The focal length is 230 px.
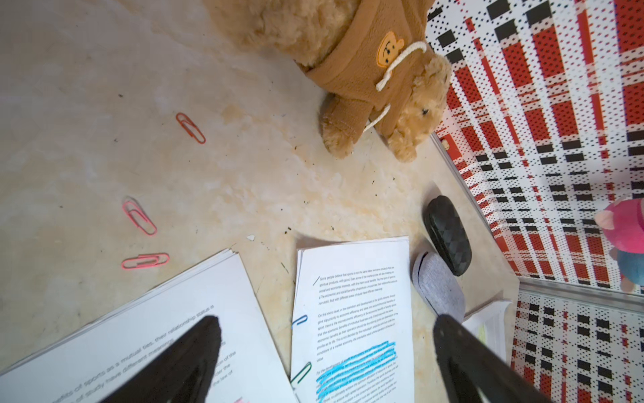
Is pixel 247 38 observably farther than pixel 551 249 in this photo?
No

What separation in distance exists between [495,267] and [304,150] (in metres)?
0.606

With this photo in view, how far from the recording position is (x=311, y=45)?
195 millimetres

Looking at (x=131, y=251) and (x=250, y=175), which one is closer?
(x=131, y=251)

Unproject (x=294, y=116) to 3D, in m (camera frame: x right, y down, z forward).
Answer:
(-0.035, -0.089, 0.257)

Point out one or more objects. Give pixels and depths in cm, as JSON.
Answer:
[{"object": "green paperclip", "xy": [301, 372], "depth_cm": 24.0}, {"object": "blue paperclip", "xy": [299, 320], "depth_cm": 24.2}]

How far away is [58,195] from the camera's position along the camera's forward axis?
147mm

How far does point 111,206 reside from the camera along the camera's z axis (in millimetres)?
162

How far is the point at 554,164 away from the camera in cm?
43.1

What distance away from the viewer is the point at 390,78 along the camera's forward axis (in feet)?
0.803

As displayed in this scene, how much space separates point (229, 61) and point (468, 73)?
37.5 cm

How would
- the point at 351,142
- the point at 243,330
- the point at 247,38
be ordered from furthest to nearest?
the point at 351,142
the point at 243,330
the point at 247,38

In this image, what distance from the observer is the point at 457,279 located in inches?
18.12

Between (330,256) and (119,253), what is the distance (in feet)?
0.627

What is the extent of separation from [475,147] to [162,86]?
21.52 inches

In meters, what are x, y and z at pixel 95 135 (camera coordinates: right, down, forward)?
(-0.163, -0.042, 0.159)

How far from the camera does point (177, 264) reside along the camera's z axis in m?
0.183

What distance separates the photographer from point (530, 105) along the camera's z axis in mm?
371
